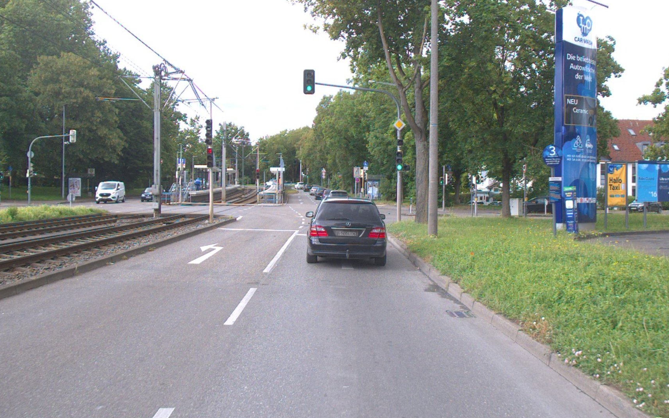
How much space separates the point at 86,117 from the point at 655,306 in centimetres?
7411

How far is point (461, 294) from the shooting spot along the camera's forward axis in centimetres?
995

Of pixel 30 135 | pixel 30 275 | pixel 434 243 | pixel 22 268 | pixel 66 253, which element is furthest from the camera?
pixel 30 135

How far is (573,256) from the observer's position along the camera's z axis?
10.7 metres

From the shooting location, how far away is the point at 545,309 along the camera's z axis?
7108mm

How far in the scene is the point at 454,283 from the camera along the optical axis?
34.8 feet

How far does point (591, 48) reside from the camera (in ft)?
73.0

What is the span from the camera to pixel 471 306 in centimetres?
924

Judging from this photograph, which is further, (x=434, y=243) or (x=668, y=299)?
(x=434, y=243)

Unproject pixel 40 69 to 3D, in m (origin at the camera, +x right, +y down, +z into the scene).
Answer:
(-33.50, -15.18, 72.17)

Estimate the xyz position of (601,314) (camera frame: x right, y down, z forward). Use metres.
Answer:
(2.66, 1.00, 6.31)

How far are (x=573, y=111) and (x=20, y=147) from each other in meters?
58.5

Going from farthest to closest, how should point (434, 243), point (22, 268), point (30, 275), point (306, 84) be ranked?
1. point (306, 84)
2. point (434, 243)
3. point (22, 268)
4. point (30, 275)

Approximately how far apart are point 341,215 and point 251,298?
4.11 metres

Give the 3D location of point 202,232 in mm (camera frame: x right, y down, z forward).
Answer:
(-4605, 783, 22202)

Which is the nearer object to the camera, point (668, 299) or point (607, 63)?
point (668, 299)

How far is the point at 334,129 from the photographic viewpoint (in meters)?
76.8

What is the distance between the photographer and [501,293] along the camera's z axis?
28.3 feet

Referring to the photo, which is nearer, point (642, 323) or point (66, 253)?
point (642, 323)

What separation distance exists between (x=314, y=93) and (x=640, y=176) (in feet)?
44.7

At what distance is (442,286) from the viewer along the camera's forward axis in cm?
1145

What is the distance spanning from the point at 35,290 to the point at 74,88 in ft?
240

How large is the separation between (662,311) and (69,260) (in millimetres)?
10888
